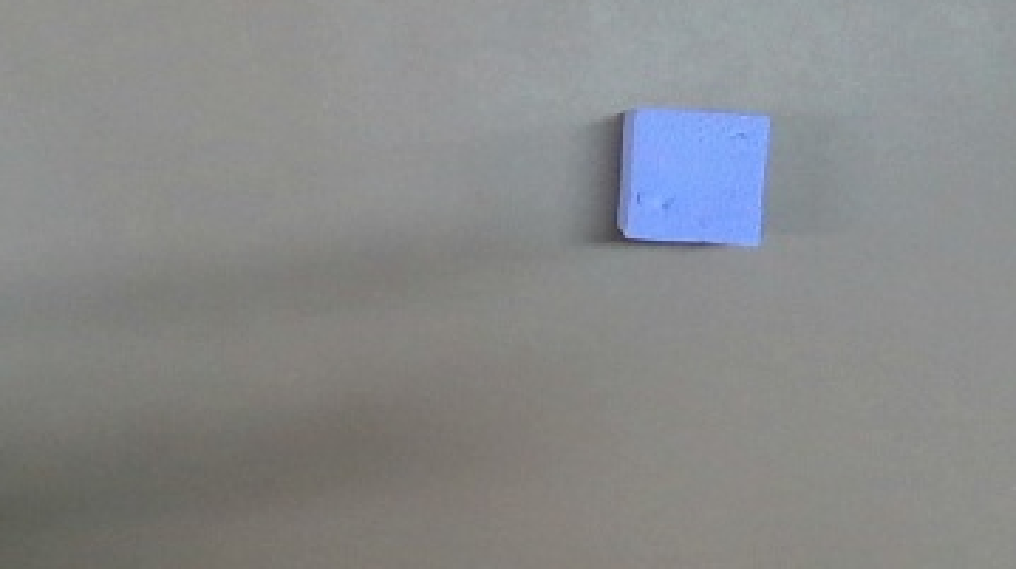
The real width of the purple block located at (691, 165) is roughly 2.4 inches.
